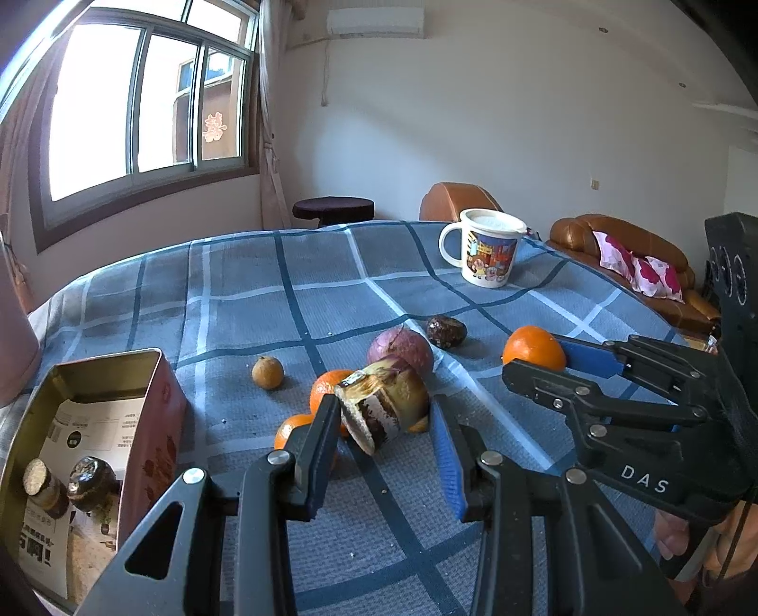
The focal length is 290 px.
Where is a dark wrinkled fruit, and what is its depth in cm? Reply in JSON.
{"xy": [446, 332], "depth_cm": 26.3}
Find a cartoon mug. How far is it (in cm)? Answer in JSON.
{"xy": [488, 254], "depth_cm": 37.0}
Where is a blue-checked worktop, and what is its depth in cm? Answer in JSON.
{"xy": [247, 294], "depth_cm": 31.8}
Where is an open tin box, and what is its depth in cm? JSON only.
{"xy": [157, 408], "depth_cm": 13.7}
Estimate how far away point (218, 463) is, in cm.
14.8
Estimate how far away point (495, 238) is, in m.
0.351
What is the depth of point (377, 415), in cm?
10.3
